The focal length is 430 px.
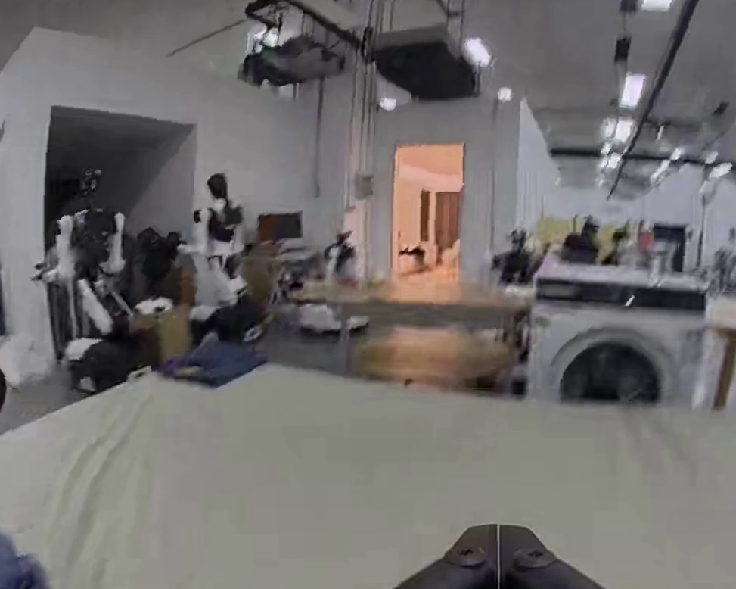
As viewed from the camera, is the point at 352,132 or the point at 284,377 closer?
the point at 284,377

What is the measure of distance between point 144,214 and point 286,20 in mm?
3028

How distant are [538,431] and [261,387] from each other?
71.7 centimetres

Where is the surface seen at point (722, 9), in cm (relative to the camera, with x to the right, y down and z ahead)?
(512.6, -495.0, 428.6)

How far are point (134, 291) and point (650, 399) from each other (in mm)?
5173

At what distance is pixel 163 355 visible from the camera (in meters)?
3.098

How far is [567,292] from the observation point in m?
1.253

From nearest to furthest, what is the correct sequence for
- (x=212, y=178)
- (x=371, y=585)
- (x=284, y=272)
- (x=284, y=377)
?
(x=371, y=585) < (x=284, y=377) < (x=212, y=178) < (x=284, y=272)

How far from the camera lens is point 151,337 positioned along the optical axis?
3.012m

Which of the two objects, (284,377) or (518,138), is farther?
(518,138)

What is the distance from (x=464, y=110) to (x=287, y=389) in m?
6.078

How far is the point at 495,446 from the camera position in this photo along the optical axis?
749 millimetres

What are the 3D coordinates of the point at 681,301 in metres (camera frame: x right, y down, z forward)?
(0.955, 0.002, 1.081)

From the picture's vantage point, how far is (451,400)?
3.335 feet

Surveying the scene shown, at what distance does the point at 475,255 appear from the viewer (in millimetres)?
6306

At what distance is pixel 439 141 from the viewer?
636.7 cm

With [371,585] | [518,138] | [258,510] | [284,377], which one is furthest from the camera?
[518,138]

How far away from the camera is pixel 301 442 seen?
0.812m

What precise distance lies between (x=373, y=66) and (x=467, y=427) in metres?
6.753

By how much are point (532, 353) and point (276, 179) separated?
540.9 cm

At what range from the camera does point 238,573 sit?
45.2cm

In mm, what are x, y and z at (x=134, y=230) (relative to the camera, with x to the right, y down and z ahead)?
(-3243, -907, 5470)

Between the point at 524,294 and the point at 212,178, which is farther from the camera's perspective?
the point at 212,178
